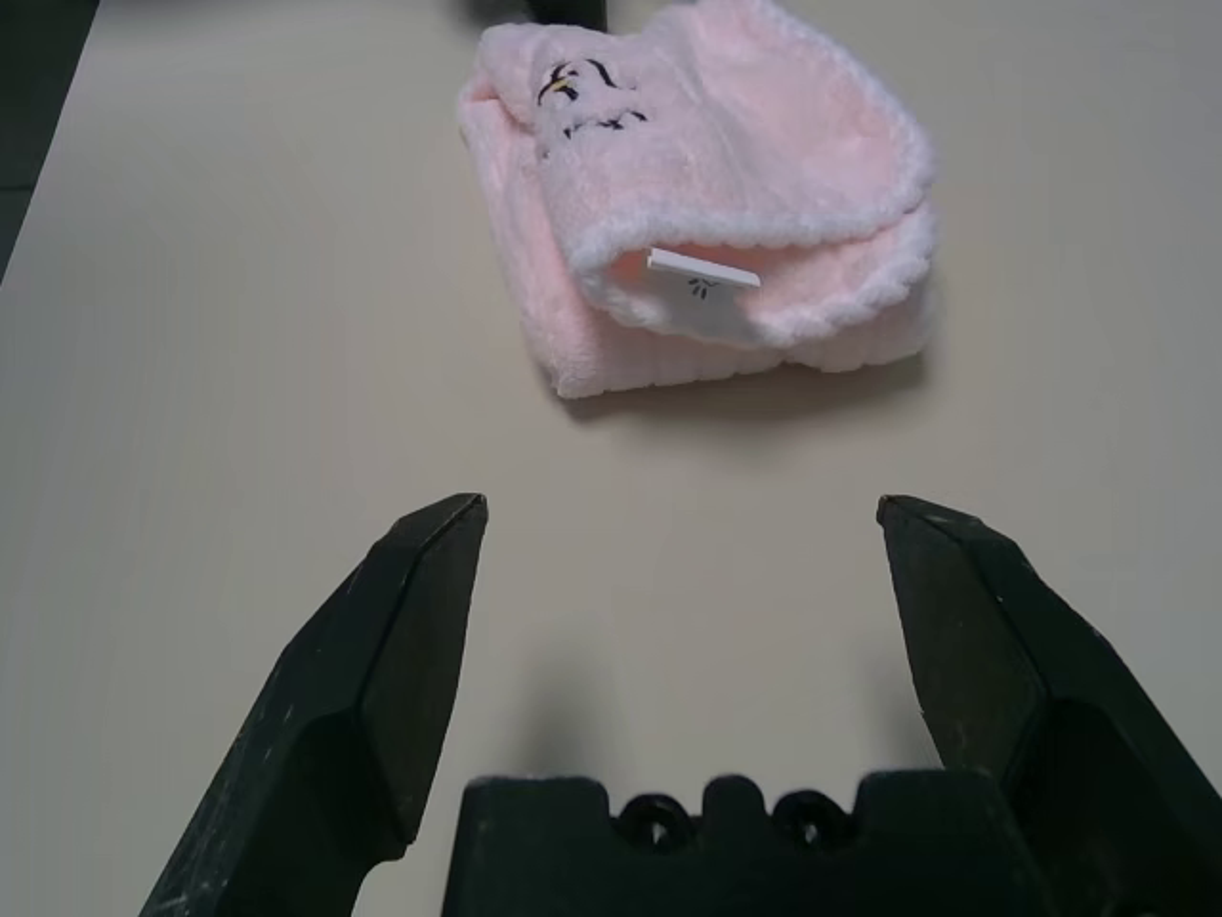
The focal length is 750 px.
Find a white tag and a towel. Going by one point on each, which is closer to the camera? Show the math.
White tag: pixel (673, 262), depth ~ 16.6 cm
Towel: pixel (718, 134), depth ~ 19.6 cm
Compare the depths: 16.6 < 19.6
Answer: white tag
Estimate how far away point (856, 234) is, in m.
0.189
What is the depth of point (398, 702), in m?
0.084
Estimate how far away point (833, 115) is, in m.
0.219
